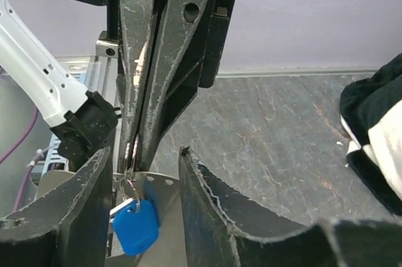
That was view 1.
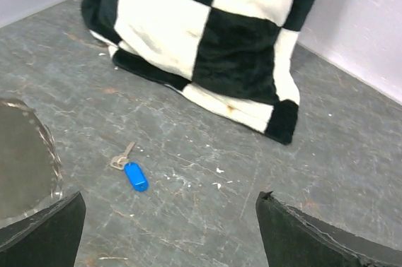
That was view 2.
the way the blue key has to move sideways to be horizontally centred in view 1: right.
